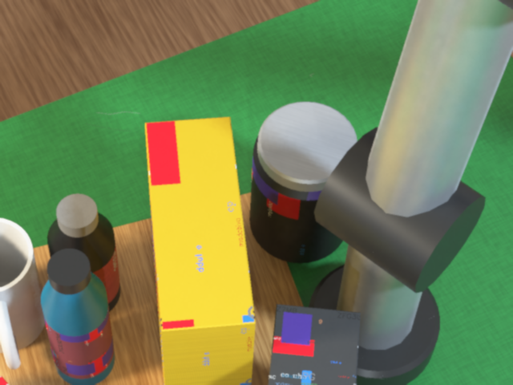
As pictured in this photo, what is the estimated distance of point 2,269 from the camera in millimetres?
1066

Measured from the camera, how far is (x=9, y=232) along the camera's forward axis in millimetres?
1013

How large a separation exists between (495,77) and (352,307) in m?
0.270

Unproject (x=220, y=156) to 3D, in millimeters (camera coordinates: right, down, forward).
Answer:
(-25, -25, 922)

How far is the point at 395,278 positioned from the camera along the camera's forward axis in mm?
931

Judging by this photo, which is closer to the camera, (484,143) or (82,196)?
(82,196)

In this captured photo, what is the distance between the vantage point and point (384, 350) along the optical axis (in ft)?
3.373

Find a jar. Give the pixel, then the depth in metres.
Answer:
(296,179), 1.003 metres

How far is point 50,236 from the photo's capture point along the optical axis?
1006mm

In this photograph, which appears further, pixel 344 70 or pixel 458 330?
pixel 344 70

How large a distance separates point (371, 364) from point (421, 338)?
0.152 feet

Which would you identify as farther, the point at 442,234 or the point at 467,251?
the point at 467,251

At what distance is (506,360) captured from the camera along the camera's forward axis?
1.067 metres

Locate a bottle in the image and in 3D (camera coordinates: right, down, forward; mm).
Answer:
(77, 319), at (-128, 91, 949)

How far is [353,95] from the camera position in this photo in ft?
3.948

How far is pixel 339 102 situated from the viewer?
47.19 inches

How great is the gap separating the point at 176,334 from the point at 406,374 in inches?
9.65

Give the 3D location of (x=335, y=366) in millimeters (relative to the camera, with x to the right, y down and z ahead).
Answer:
(53, 116, 884)

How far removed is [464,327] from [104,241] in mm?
304
